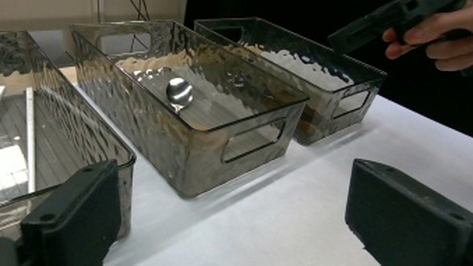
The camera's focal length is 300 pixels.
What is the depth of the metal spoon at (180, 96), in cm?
40.4
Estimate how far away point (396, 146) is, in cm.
41.7
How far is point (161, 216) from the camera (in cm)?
25.7
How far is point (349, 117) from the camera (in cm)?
41.6
